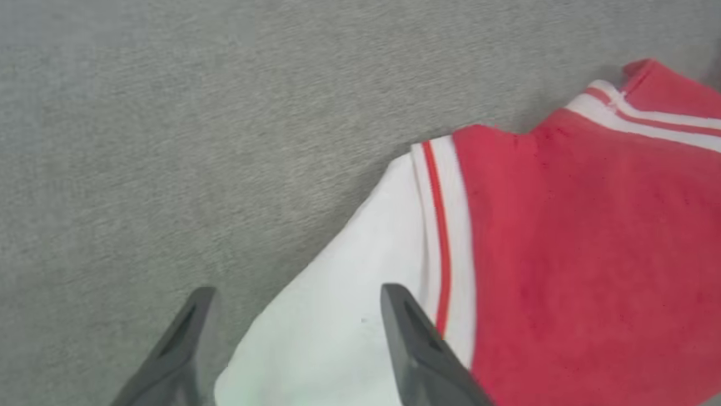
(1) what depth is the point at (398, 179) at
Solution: 19.2 centimeters
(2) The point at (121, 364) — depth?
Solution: 15.8 centimeters
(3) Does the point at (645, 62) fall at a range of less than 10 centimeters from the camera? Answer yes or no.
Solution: No
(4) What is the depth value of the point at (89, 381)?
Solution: 15.4 centimeters
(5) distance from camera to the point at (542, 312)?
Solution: 18.2 centimeters
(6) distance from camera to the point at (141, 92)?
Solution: 19.8 centimeters
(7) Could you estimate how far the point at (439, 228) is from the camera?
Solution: 18.3 centimeters
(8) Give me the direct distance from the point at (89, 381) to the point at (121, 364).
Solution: 1.5 centimeters
